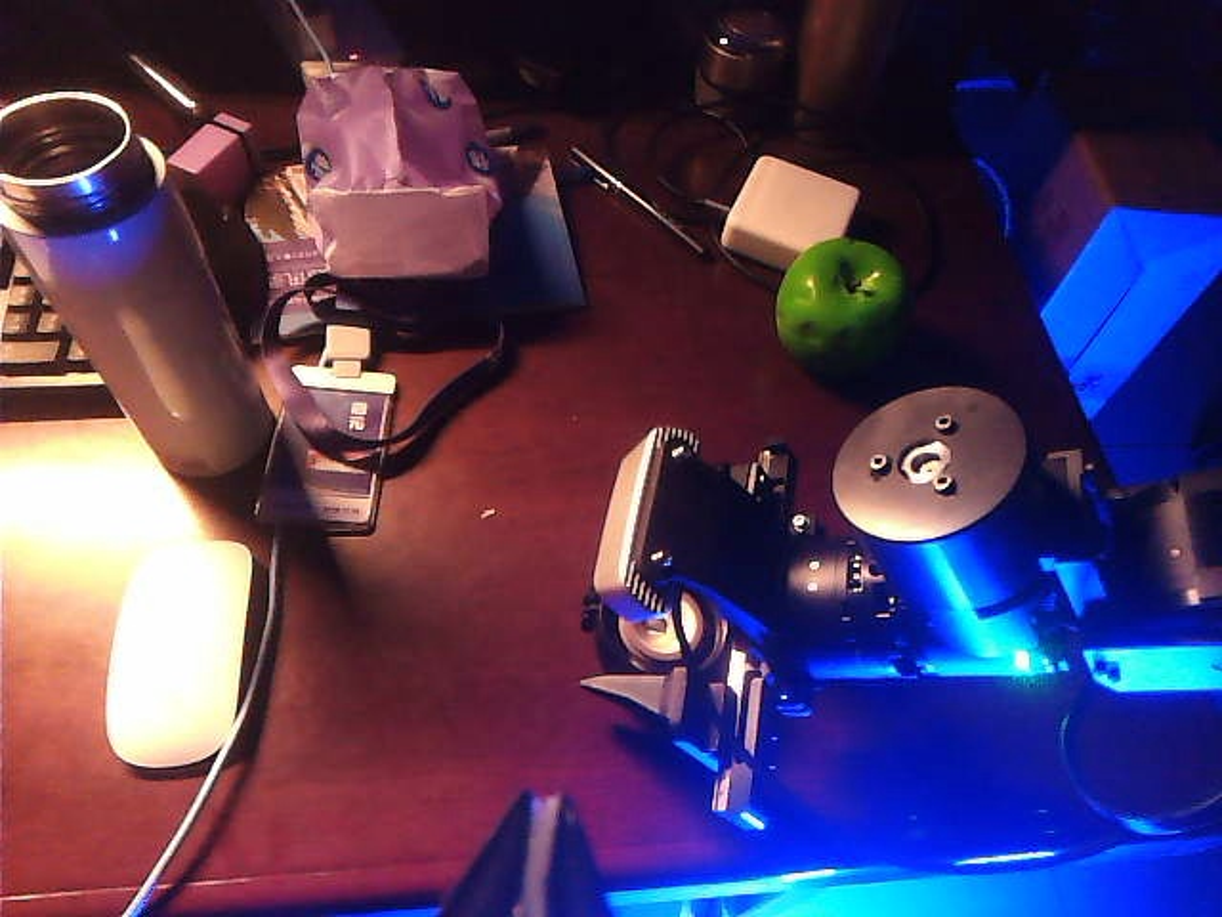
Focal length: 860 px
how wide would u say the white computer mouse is 5.9 cm
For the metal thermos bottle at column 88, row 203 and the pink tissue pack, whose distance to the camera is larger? The pink tissue pack
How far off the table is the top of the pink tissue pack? 9.4 cm
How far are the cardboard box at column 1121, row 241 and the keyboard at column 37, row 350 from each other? 72.6 cm
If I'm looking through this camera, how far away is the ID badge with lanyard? 48.8 cm
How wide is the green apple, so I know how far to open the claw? 7.6 cm
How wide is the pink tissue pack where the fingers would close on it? 11.4 cm
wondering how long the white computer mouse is 11.0 cm
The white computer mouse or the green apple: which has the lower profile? The white computer mouse
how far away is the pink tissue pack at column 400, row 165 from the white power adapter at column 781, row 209 25.6 cm
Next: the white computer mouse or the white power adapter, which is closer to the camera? The white computer mouse
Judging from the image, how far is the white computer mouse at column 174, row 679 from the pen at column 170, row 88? 45.0 cm
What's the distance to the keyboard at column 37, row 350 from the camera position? 48.6 cm
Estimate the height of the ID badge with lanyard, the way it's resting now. 1.6 cm
